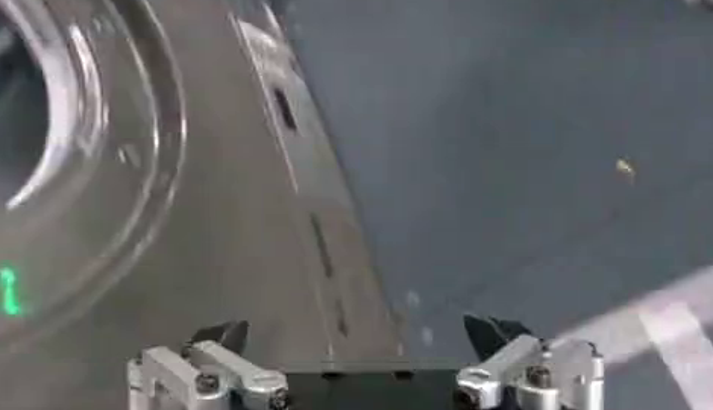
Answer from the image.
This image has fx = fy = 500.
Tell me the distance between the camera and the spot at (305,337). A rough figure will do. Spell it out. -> fifty-two centimetres
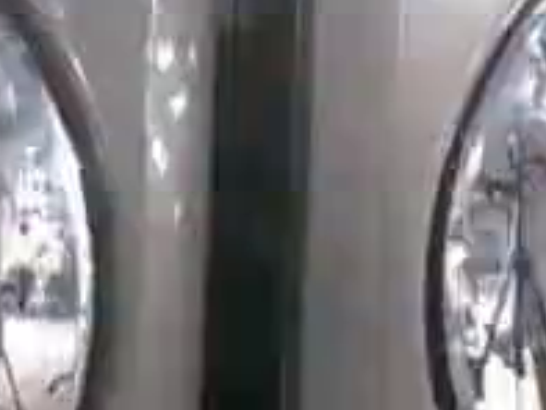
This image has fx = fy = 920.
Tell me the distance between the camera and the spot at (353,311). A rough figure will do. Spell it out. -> fifty-nine centimetres
